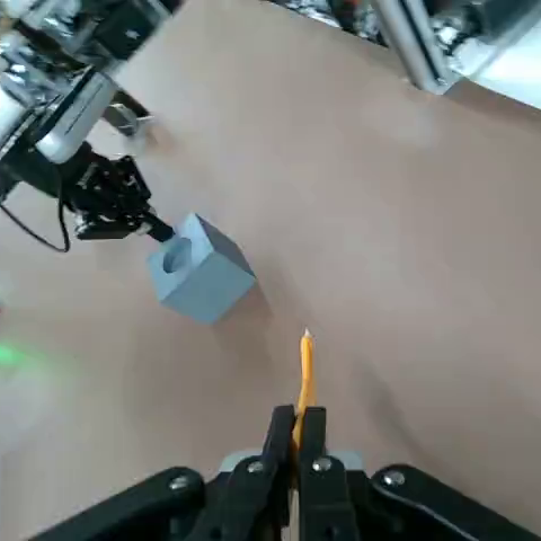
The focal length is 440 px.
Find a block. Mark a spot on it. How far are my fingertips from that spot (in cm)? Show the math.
Where the fingertips would meet: at (303, 425), depth ≈ 15.6 cm
Block: at (202, 273), depth ≈ 50.0 cm
Ahead = object depth - fingertip depth = 50.0 - 15.6 = 34.4 cm
Right of the fingertips ≈ -13.4 cm
Down from the fingertips ≈ -5.4 cm
Distance = √(ahead² + right² + down²) = √(34.4² + (-13.4)² + (-5.4)²) = 37.3 cm
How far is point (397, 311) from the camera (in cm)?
41.9
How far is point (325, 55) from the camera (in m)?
0.730
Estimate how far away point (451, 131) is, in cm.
49.5
